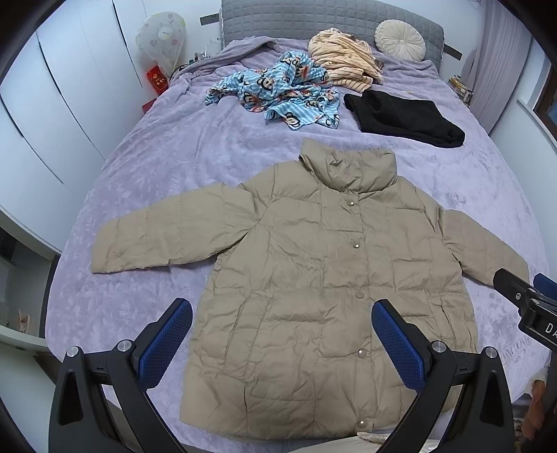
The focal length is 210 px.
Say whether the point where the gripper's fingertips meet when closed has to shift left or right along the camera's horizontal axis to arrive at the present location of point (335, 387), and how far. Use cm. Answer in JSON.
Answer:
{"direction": "right", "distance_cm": 8.5}

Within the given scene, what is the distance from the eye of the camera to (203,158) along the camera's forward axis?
54.8cm

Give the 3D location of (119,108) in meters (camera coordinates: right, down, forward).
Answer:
(-1.309, -1.060, 1.144)

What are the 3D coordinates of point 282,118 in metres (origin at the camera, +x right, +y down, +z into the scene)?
(0.007, -0.371, 0.594)

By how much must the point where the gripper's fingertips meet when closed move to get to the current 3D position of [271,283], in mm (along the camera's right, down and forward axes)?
(-14, 42, 235)

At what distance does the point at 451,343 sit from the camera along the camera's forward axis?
0.919 feet

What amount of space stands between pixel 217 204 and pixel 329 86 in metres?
0.719

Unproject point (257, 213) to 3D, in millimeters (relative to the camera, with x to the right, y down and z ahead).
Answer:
(-46, -49, 430)

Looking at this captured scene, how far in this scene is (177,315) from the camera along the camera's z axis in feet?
0.316

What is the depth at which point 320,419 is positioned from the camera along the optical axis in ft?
0.756

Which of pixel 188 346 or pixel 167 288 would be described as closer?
pixel 188 346

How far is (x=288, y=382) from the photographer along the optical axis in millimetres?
273

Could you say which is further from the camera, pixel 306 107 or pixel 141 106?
pixel 141 106

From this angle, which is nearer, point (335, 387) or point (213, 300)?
point (335, 387)

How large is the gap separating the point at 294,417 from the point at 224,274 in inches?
10.77

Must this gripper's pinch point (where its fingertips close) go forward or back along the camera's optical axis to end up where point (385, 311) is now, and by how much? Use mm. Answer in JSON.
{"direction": "back", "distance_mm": 35}

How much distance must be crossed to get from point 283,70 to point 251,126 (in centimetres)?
25.2

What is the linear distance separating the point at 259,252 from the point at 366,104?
64.0 centimetres

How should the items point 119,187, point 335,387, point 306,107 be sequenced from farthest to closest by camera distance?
1. point 306,107
2. point 119,187
3. point 335,387

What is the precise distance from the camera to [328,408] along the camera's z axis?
0.242m

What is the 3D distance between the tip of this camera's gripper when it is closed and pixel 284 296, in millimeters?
230

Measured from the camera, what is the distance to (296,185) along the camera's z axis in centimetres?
44.8

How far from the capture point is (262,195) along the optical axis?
44.6 centimetres

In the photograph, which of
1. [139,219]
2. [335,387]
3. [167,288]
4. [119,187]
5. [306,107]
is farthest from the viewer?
[306,107]

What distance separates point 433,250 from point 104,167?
3.286ft

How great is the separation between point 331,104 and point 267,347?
74.0 cm

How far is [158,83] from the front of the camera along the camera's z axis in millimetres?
1395
